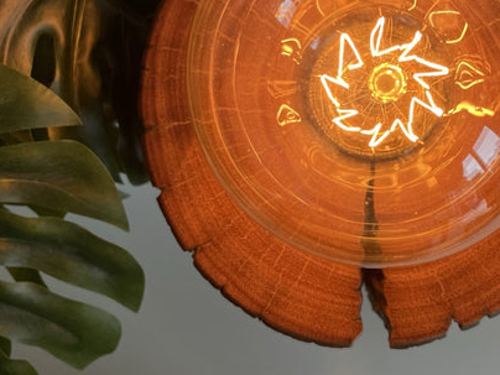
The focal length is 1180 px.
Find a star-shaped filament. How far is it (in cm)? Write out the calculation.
Pixel: (383, 87)
Edge pixels: (321, 77), (433, 94)
Size in pixels = √((433 − 321)² + (94 − 77)²) = 113 px
Real size ≈ 4.0 cm
Distance from the camera = focal length × real size ÷ size in pixels = 1180 × 4.0 ÷ 113 = 41.8 cm
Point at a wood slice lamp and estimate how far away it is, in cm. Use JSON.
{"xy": [383, 110], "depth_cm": 41.8}
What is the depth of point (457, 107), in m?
0.411
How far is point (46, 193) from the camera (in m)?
0.381
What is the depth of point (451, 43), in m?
0.416
